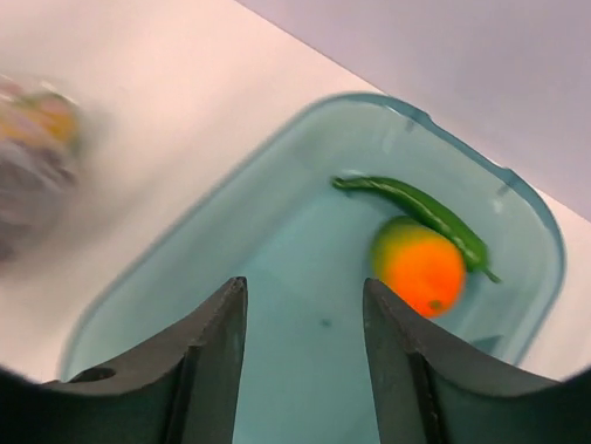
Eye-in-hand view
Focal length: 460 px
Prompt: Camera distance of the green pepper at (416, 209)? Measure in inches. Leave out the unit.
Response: 17

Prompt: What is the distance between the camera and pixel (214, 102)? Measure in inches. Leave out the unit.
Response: 20

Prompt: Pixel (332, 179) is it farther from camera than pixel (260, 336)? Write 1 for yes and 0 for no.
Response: 1

